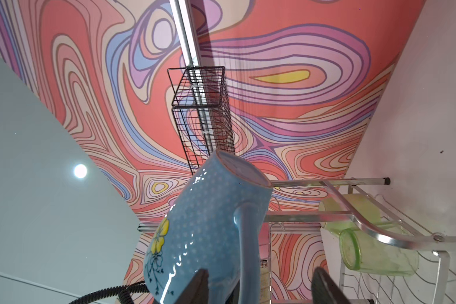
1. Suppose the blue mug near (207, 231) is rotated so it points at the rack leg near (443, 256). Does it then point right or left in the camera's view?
right
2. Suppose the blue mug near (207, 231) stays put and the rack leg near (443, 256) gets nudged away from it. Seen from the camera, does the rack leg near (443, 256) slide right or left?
right
